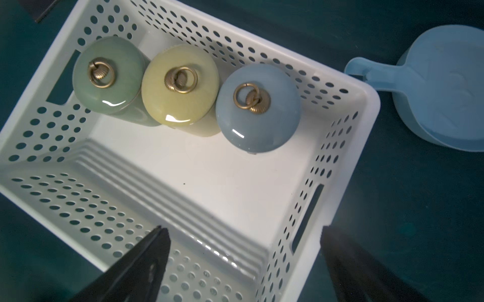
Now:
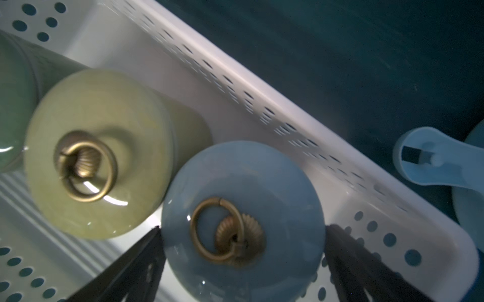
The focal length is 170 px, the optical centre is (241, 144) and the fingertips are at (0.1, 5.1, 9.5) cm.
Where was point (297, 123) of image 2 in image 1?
[281, 54]
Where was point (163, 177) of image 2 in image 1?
[217, 83]
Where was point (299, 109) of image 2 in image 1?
[282, 47]
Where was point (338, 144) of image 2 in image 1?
[307, 61]
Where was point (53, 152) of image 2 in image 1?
[164, 78]
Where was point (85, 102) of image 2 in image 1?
[176, 56]
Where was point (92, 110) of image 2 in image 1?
[180, 59]
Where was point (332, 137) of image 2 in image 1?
[303, 58]
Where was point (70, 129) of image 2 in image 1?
[171, 68]
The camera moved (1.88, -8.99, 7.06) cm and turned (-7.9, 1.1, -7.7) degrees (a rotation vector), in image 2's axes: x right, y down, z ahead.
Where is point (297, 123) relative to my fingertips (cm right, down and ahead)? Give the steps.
Match in image 1: (281, 54)
Lens distortion: small, but non-square pixels can throw off triangulation
Estimated depth ≈ 8.1 cm
Right of the camera = (x − centre x) × depth ÷ focal length = (297 − 241) × 8.1 ÷ 170 = 2.7 cm
Down from the camera = (y − centre y) × depth ÷ focal length = (123 − 144) × 8.1 ÷ 170 = -1.0 cm
Offset = (right, down, depth) − fingertips = (2.7, -1.0, 8.1) − (0.1, 5.1, 9.5) = (2.6, -6.1, -1.4) cm
Between the fingers? no
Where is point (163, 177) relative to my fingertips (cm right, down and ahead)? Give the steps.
Match in image 1: (217, 83)
Lens distortion: small
With the camera's turn undone = (217, 83) rotated by (7.9, -1.1, 7.7) degrees = (223, 52)
Shift in y = 52 − 177 = -125 px
Pixels from centre = 52 − 144 = -92 px
Depth = (focal length × move down − pixels from centre × move ahead) ÷ shift = (170 × (-8.99) − (-92) × 7.06) ÷ (-125) = (-1528.3 − (-649.52)) ÷ (-125) = -878.78 ÷ (-125) = 7.0 cm
Right of the camera = (x − centre x) × depth ÷ focal length = (163 − 241) × 7.0 ÷ 170 = -3.2 cm
Down from the camera = (y − centre y) × depth ÷ focal length = (177 − 144) × 7.0 ÷ 170 = 1.4 cm
Offset = (right, down, depth) − fingertips = (-3.2, 1.4, 7.0) − (0.1, 5.1, 9.5) = (-3.3, -3.7, -2.5) cm
Between the fingers? no
